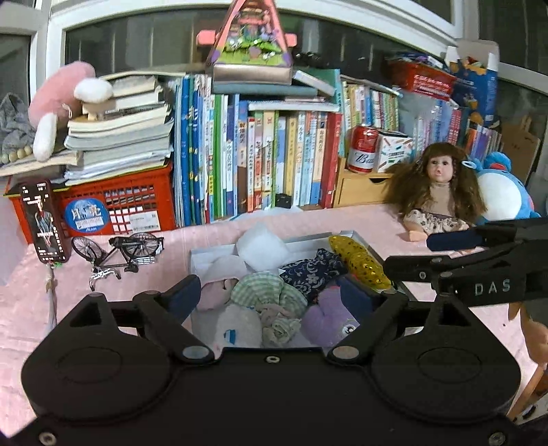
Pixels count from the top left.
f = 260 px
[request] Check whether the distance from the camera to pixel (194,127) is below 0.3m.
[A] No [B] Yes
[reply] [A] No
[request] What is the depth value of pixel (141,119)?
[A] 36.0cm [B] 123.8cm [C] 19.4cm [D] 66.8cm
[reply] [A] 36.0cm
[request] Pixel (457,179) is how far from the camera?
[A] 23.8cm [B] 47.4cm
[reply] [B] 47.4cm
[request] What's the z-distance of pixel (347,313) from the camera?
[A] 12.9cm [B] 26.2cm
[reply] [B] 26.2cm
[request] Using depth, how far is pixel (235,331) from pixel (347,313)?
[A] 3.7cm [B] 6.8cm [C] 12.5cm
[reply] [C] 12.5cm
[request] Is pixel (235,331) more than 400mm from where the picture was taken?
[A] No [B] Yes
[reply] [A] No
